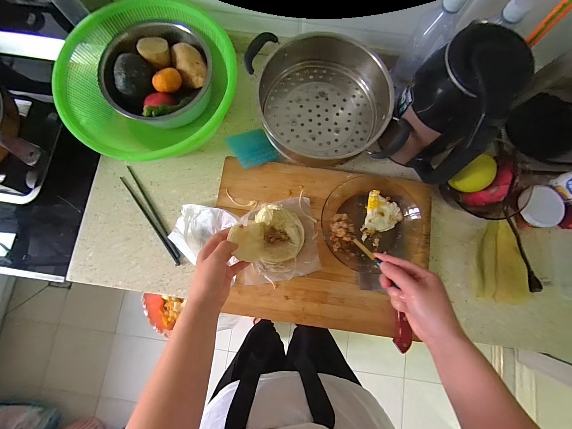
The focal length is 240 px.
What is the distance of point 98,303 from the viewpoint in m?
1.41

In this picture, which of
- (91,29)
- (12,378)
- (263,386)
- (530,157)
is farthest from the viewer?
(12,378)

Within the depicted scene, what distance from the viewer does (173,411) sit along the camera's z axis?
11.59 inches

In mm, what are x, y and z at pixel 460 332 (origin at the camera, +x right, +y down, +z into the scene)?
(212, 144, 295)

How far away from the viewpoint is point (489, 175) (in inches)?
17.62

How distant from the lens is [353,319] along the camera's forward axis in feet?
1.55

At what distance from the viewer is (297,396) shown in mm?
382

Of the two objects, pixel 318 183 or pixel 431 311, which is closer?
pixel 431 311

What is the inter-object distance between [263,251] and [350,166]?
0.27 m

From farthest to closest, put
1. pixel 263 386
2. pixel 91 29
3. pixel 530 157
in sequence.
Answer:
pixel 530 157, pixel 91 29, pixel 263 386

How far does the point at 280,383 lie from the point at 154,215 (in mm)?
414

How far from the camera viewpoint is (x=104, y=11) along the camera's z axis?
1.574ft

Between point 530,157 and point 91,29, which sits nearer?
point 91,29

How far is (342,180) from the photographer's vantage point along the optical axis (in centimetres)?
51.4

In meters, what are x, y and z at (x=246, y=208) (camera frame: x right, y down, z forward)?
(-0.083, -0.013, 0.509)

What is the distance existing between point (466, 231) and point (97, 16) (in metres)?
0.87

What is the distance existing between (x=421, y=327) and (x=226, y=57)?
57.0cm

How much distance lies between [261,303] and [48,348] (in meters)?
1.47

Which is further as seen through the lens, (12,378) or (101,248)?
(12,378)

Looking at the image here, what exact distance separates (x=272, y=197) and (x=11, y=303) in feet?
5.39

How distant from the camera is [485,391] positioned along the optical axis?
27.4 centimetres

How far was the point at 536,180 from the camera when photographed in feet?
1.87

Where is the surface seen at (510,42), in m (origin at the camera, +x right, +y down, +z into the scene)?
(0.323, -0.248, 0.348)
